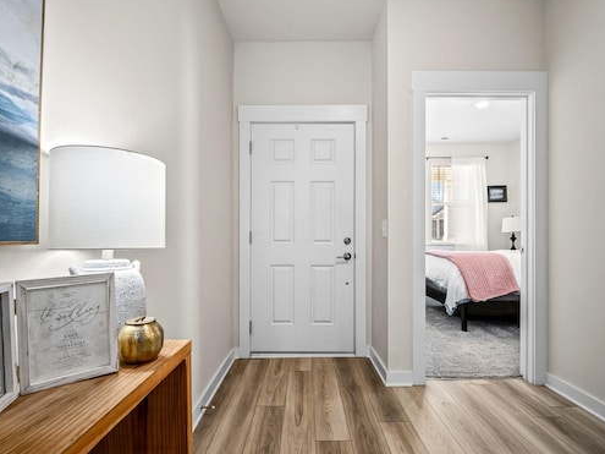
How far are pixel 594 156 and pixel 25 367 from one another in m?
2.75

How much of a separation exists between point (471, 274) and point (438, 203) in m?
3.10

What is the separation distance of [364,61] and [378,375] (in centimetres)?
262

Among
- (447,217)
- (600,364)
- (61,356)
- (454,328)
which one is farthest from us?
(447,217)

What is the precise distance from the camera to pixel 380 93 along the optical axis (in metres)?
2.77

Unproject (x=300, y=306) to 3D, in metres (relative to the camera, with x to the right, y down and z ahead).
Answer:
(-0.02, 0.71, 3.14)

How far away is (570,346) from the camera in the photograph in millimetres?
2266

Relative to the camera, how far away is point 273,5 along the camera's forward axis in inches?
106

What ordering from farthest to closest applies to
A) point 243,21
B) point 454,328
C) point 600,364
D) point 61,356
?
point 454,328
point 243,21
point 600,364
point 61,356

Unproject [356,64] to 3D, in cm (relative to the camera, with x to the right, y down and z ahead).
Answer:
(48, -143, 318)

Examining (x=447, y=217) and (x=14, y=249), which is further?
(x=447, y=217)

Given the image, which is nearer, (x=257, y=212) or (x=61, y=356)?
(x=61, y=356)

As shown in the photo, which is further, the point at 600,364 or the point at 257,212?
the point at 257,212

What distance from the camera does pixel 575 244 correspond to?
2242mm

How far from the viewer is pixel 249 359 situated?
10.0 ft

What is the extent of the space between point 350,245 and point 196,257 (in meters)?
1.49

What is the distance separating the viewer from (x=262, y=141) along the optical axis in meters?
3.16

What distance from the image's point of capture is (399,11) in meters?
2.55

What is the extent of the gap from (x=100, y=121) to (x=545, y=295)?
283 cm

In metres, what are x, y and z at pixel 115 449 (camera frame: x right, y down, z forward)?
(-0.55, 0.66, 1.05)

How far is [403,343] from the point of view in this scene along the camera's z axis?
2.49 meters

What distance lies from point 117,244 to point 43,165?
0.32 metres

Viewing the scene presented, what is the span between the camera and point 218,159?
265cm
